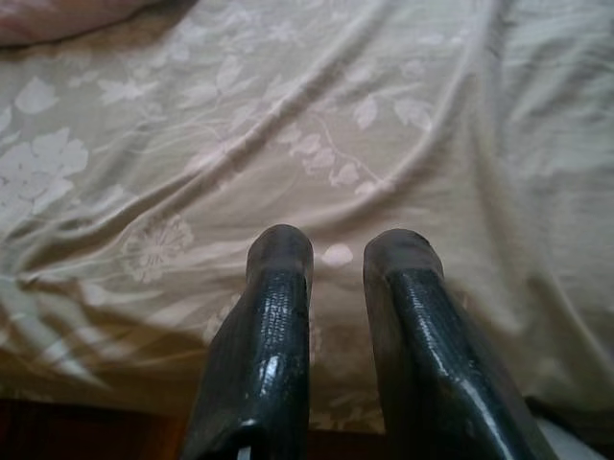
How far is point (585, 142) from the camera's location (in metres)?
0.303

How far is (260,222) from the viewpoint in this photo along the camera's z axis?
1.024ft

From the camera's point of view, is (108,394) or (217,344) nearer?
(217,344)

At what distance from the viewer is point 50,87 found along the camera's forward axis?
16.42 inches

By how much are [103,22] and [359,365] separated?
18.26 inches

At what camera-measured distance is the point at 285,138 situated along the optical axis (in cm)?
34.5

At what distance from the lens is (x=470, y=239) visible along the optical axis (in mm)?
280

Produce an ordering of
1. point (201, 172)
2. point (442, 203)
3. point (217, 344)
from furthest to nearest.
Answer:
point (201, 172) > point (442, 203) > point (217, 344)

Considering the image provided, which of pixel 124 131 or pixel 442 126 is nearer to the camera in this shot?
pixel 442 126

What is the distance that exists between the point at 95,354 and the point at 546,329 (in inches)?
13.12

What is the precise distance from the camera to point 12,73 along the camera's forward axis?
43.3 centimetres

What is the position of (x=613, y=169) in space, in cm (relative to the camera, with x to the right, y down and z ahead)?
(23.3, -4.7, 29.2)

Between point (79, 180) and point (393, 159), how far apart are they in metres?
0.282

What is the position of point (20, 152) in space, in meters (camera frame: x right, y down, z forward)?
(-0.283, -0.076, 0.378)

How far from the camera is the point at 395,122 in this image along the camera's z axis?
0.334m

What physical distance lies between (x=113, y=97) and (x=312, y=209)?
0.832ft

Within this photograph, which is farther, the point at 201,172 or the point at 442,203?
the point at 201,172

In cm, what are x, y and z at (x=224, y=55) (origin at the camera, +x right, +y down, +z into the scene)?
(-8.9, -18.5, 40.7)

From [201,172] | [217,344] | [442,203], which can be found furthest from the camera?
[201,172]

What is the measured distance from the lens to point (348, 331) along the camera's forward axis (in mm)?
277

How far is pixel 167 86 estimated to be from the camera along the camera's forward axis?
15.55 inches

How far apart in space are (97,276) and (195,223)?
8.9 centimetres

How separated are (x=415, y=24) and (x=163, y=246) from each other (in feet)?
1.060
